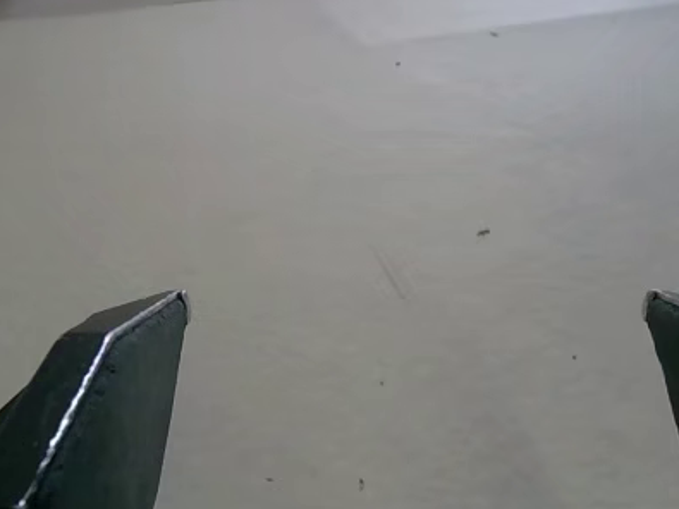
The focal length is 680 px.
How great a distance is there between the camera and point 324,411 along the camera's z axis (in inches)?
5.85

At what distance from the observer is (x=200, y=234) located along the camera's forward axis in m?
0.187

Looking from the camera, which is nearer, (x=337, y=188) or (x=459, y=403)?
(x=459, y=403)

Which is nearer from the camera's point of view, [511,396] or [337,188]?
[511,396]

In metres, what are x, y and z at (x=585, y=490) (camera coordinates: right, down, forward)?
(0.051, 0.049, 0.137)

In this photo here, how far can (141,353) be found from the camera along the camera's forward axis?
8.6cm

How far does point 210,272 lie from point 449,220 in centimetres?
6.9

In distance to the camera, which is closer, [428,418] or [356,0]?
[428,418]

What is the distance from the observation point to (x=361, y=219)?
195 millimetres

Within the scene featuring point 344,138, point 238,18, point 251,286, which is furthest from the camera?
point 238,18

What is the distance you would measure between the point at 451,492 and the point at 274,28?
0.204m

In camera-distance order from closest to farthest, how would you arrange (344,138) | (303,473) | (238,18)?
(303,473)
(344,138)
(238,18)

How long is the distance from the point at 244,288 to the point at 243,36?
0.135 meters

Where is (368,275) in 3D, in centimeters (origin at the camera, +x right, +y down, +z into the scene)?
(0.8, 0.6, 17.9)

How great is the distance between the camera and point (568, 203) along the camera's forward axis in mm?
203

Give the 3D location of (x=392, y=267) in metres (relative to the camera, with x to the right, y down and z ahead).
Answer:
(0.014, 0.003, 0.181)

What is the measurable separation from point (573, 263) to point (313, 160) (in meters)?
0.085

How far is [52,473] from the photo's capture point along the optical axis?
6.2cm

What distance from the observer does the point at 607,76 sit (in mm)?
260

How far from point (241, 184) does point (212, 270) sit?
0.119ft

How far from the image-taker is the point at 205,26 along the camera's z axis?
0.898ft

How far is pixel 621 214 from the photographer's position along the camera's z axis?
0.201 metres

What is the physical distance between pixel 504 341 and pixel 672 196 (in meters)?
0.086
